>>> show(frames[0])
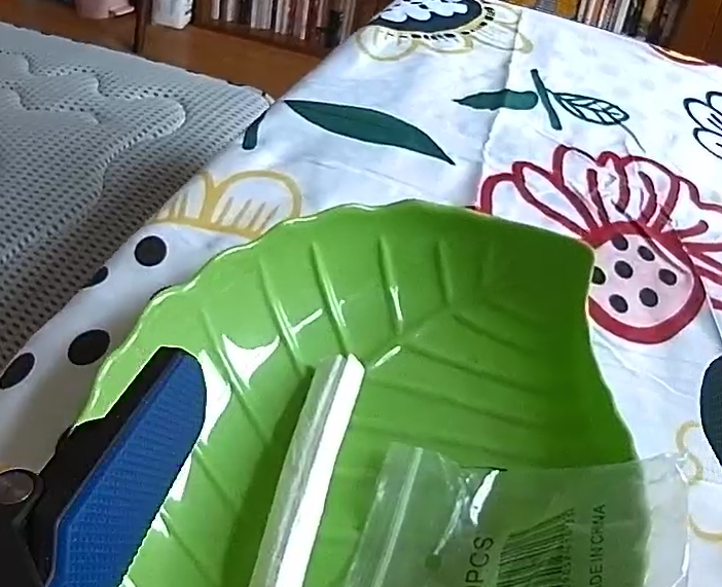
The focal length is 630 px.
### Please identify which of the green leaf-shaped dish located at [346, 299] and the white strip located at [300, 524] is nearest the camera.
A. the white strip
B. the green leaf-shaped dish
A. the white strip

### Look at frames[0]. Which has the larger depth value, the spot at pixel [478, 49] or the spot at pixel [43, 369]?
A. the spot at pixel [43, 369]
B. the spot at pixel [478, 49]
B. the spot at pixel [478, 49]

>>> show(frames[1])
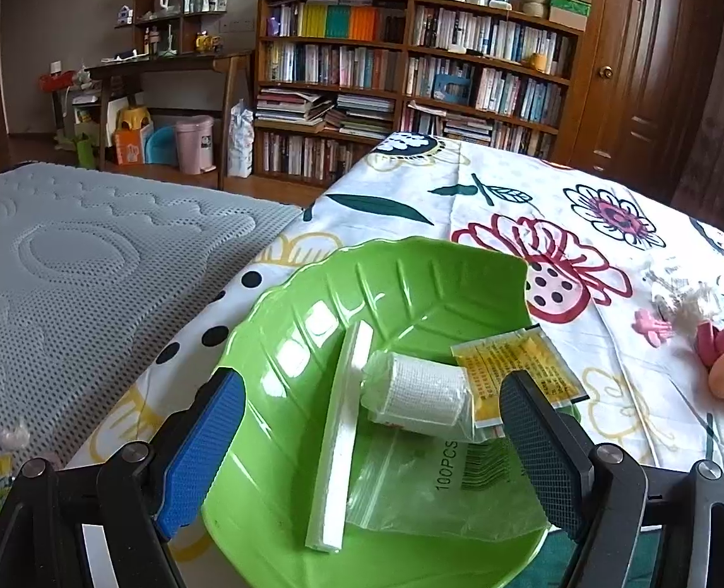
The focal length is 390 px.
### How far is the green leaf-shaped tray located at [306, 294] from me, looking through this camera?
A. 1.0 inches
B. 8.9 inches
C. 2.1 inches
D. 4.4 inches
B. 8.9 inches

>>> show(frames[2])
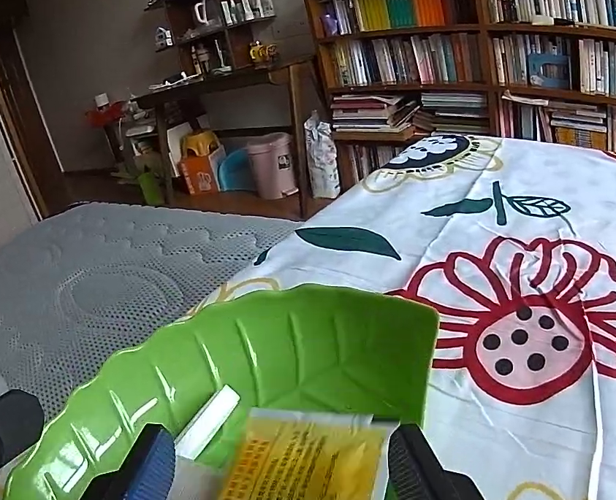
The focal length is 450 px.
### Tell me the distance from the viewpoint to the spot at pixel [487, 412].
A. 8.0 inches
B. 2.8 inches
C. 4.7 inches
A. 8.0 inches

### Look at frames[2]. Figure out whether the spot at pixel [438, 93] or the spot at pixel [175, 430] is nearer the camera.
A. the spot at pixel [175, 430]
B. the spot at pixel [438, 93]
A. the spot at pixel [175, 430]

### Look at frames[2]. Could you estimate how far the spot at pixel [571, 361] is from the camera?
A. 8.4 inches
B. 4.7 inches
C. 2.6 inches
A. 8.4 inches

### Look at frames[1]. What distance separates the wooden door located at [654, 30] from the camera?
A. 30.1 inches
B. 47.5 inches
B. 47.5 inches

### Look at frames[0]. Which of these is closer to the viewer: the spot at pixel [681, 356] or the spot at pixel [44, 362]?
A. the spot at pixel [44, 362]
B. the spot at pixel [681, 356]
A. the spot at pixel [44, 362]

